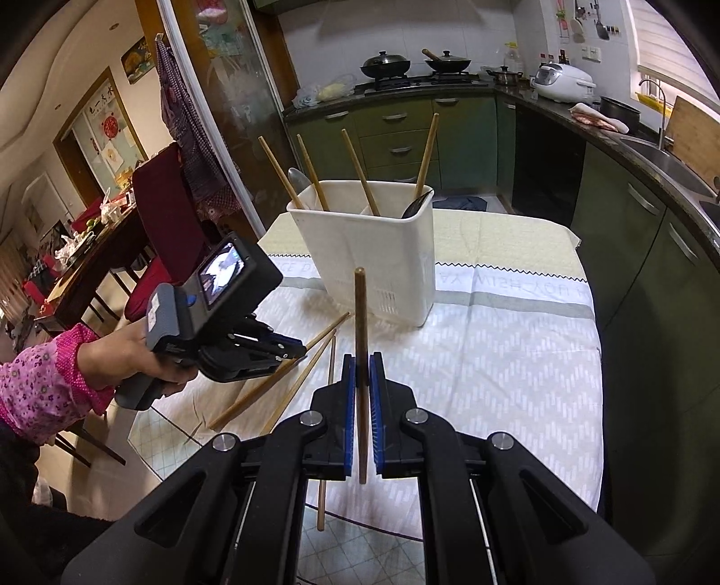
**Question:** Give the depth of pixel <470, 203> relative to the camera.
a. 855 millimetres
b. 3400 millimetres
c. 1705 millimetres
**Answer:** c

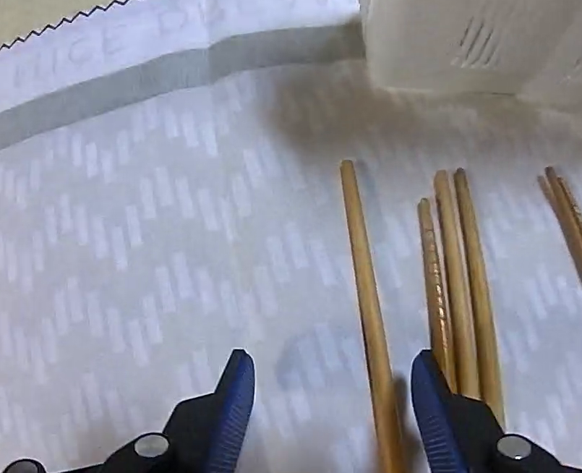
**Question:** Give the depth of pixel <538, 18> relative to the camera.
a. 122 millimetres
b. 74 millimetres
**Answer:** a

